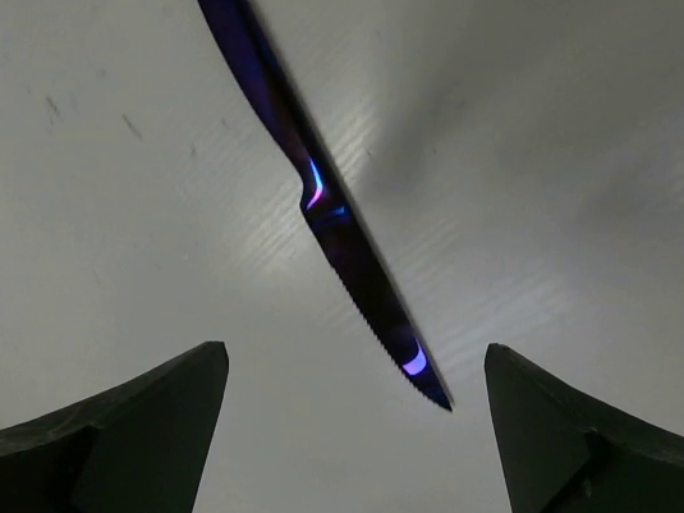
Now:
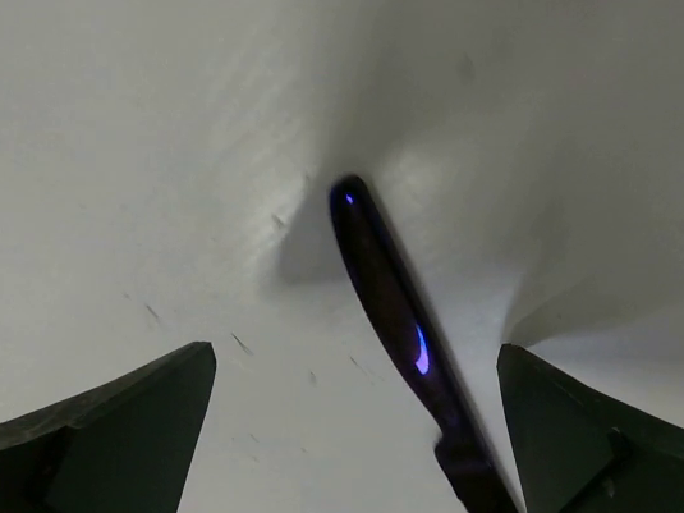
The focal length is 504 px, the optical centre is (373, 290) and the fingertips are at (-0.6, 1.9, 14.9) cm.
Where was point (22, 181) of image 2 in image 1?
out of view
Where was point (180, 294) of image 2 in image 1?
[74, 79]
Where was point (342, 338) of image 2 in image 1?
[211, 99]
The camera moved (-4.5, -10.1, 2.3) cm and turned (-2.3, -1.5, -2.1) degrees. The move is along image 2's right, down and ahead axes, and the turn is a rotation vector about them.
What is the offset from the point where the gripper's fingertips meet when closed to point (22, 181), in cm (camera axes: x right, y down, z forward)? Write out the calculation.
Match in image 1: out of view, so can't triangulate
Estimated depth ~ 17.1 cm
Right of the camera ~ -12.1 cm
Down from the camera ~ -3.8 cm
From the fingertips = (right, down, depth) - fingertips = (-12.1, -3.8, 17.1) - (-0.6, 1.9, 14.9) = (-11.5, -5.7, 2.2) cm
Between the fingers? no
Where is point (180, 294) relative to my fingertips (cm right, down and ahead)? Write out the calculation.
Match in image 1: (74, 79)
Lens distortion: small
Without the rotation = (74, 79) rotated by (2.3, 1.5, 2.1) degrees = (95, 47)
Shift in y = 47 - 294 = -247 px
Pixels from centre = 47 - 290 = -243 px
Depth = (focal length * move down - pixels from centre * move ahead) / shift = (504 * (-10.1) - (-243) * 2.3) / (-247) = (-5090.4 - (-558.9)) / (-247) = -4531.5 / (-247) = 18.3 cm
Right of the camera = (x - centre x) * depth / focal length = (180 - 373) * 18.3 / 504 = -7.0 cm
Down from the camera = (y - centre y) * depth / focal length = (294 - 290) * 18.3 / 504 = 0.1 cm
From the fingertips = (right, down, depth) - fingertips = (-7.0, 0.1, 18.3) - (-0.6, 1.9, 14.9) = (-6.4, -1.8, 3.4) cm
Between the fingers? no
